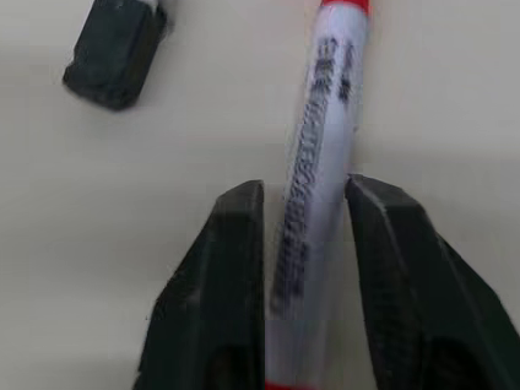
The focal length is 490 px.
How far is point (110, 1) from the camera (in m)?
0.126
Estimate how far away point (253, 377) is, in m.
0.062
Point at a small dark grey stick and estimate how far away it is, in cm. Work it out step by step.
Pixel: (117, 37)
Opposite edges: (86, 20), (158, 46)
Apparent size = √((158 - 86)² + (46 - 20)²) = 77 px
Physical size ≈ 1.9 cm
Depth = focal length · physical size / apparent size = 490 · 1.9 / 77 = 12.1 cm
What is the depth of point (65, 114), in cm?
12.9
